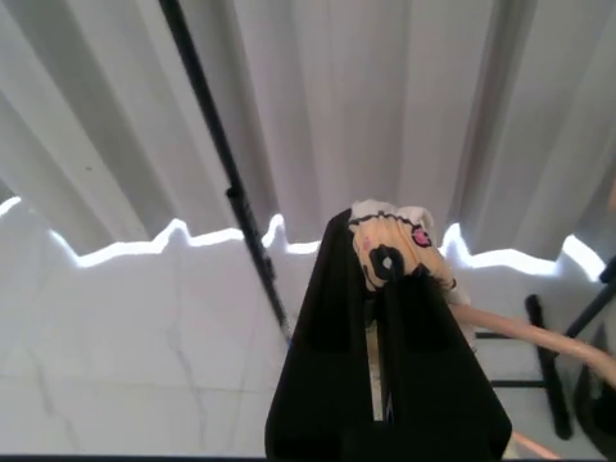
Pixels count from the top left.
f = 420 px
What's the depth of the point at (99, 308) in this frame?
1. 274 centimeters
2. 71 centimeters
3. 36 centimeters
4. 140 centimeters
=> 4.
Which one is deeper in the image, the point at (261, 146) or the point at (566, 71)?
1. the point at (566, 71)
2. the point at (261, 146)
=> 2.
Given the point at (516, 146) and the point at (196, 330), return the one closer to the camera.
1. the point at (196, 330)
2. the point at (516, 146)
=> 2.
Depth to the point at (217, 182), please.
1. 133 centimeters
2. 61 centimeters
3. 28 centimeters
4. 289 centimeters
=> 1.
